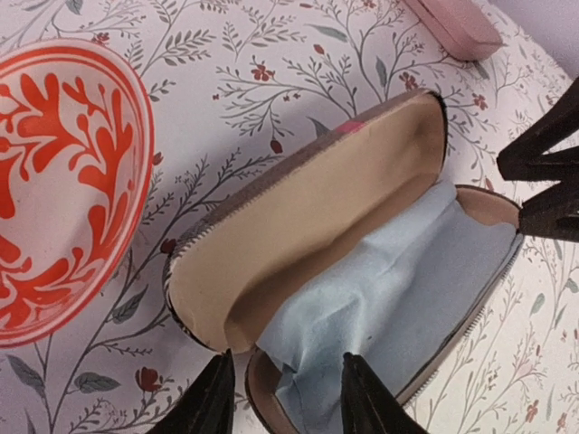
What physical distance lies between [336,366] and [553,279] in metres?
0.21

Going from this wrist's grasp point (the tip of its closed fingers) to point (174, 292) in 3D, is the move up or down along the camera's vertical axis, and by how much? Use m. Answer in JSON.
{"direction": "up", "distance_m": 0.027}

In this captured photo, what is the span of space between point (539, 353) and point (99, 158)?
0.991ft

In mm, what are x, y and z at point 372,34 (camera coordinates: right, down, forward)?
(66, -137, 204)

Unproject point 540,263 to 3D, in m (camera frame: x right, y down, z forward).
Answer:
(0.196, 0.039, 0.180)

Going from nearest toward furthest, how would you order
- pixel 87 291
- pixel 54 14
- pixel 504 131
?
pixel 87 291, pixel 54 14, pixel 504 131

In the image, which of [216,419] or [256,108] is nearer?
[216,419]

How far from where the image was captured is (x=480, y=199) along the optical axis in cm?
14.0

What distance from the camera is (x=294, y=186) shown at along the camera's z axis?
0.11 m

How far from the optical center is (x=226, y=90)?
16.2 cm

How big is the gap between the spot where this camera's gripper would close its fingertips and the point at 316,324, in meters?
0.02

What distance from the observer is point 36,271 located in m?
0.10

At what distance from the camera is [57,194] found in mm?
115

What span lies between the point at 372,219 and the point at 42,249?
0.493 ft

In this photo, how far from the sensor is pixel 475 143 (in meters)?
0.20

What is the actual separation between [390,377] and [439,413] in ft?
0.26

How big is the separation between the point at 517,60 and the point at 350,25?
23.6 centimetres

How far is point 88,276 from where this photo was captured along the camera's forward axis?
0.314 feet

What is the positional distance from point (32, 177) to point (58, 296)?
0.209 ft

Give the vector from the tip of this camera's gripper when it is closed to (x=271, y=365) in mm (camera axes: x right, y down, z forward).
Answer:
(-6, 7, 15)

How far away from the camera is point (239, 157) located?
0.15m

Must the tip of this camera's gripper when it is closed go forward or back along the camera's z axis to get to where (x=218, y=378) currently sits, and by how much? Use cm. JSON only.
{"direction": "back", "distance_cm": 1.8}

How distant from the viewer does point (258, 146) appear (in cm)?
15.6

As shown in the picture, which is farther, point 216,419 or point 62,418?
point 62,418

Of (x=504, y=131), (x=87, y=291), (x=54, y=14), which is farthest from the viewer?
(x=504, y=131)

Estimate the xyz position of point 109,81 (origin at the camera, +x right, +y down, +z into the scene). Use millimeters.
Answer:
(-67, -50, 97)
